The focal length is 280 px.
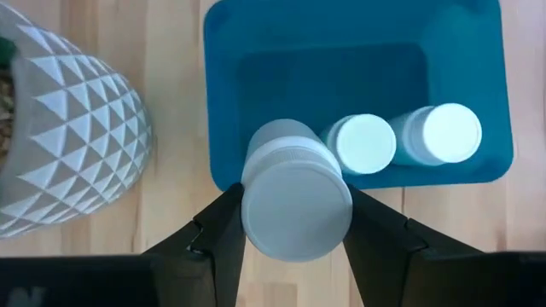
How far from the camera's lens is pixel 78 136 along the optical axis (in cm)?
14.1

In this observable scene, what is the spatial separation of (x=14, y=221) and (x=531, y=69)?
37.2 centimetres

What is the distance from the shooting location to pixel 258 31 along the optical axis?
212 millimetres

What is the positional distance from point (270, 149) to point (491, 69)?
0.168m

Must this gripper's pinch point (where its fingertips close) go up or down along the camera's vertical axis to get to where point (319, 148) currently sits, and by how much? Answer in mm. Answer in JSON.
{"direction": "up", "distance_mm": 19}

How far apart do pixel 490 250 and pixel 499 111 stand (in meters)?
0.131

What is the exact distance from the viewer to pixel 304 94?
9.37 inches

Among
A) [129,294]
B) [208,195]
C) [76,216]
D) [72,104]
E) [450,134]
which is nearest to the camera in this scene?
[129,294]

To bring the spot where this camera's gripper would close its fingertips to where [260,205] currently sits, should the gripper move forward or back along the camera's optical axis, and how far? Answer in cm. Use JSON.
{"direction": "back", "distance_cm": 2.4}

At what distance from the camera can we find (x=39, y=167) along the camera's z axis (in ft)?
0.404

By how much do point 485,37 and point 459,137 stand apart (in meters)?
0.072

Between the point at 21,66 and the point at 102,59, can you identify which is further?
the point at 102,59

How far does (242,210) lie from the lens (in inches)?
3.44

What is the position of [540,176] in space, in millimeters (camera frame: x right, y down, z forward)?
(226, 21, 231)

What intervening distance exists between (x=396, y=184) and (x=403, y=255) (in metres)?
0.119

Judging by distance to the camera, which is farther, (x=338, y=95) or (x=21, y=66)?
(x=338, y=95)

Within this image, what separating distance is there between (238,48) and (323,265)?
0.196 m

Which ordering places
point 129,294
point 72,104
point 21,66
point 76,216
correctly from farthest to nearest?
point 76,216 → point 72,104 → point 21,66 → point 129,294

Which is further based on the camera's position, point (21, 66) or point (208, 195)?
point (208, 195)

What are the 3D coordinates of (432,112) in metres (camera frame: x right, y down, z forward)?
(0.096, -0.023, 0.164)

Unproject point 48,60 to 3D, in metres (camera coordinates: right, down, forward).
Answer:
(-0.104, -0.042, 0.128)

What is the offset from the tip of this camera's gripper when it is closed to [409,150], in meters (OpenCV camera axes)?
(0.079, -0.019, 0.072)

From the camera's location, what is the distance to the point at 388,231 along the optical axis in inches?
2.71

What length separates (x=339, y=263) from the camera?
233mm

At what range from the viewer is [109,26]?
24.3 centimetres

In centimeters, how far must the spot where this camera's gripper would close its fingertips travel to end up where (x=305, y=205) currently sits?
2.4

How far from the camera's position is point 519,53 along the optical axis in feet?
0.770
